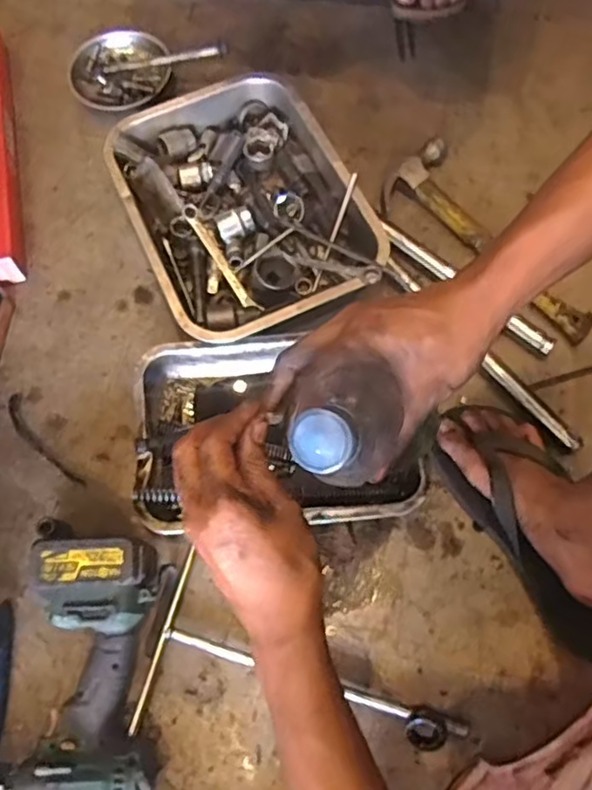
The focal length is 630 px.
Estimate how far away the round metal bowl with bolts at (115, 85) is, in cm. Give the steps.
Opposite edges: (68, 72), (172, 71)
Actual span across the line of sight ≈ 15.2 cm
Apparent span = √((172 − 68)² + (72 − 71)²) = 104 px
Distance = focal length × actual span / apparent span = 630 × 15.2 / 104 = 92.1 cm
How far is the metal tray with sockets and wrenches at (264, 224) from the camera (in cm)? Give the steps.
Opposite edges: (196, 91), (302, 328)
Actual span across the line of sight ≈ 32.8 cm
Apparent span = √((302 − 196)² + (328 − 91)²) = 260 px
Distance = focal length × actual span / apparent span = 630 × 32.8 / 260 = 79.5 cm
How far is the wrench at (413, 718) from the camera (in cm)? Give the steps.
Opposite edges: (185, 555), (468, 736)
Actual span across the line of sight ≈ 32.5 cm
Apparent span = √((468 − 185)² + (736 − 555)²) = 336 px
Distance = focal length × actual span / apparent span = 630 × 32.5 / 336 = 60.9 cm
